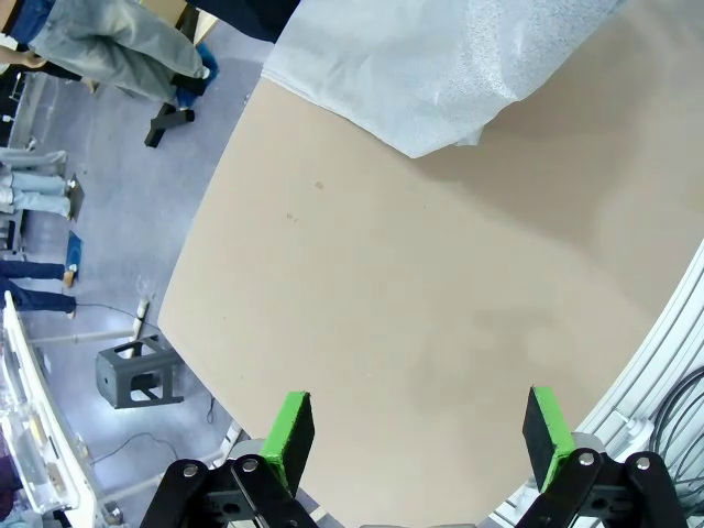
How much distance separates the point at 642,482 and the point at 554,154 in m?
0.349

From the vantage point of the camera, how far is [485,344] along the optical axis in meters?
0.388

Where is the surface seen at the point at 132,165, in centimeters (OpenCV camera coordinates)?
(-136.5, -64.6, 216.7)

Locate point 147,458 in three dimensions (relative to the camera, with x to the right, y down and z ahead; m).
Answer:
(-1.373, 1.276, 2.228)

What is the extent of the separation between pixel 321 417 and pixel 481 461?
209 millimetres

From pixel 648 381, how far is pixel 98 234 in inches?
117.26

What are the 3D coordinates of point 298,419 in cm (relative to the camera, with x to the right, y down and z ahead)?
(-1.6, 4.7, 11.7)

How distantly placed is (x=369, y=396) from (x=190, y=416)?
6.076 feet

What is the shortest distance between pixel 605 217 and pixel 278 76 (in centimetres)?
44.9

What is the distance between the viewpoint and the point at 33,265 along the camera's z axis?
2.288 metres

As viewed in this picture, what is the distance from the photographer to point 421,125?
402 millimetres

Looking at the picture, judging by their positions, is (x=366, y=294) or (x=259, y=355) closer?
(x=366, y=294)

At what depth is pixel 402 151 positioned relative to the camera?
41.7 centimetres

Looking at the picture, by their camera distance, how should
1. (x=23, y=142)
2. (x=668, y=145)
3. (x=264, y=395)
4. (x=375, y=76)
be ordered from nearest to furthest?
(x=668, y=145) → (x=375, y=76) → (x=264, y=395) → (x=23, y=142)

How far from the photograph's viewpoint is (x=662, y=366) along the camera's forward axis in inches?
15.97

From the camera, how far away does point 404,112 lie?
0.419m

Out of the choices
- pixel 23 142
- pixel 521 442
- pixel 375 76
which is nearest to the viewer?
pixel 521 442

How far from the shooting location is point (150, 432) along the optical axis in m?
2.179

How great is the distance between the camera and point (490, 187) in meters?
0.381

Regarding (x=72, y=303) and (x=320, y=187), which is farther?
(x=72, y=303)

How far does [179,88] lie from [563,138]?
2.117 m

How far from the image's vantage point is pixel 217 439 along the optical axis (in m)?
1.850

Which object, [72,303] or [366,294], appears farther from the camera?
[72,303]
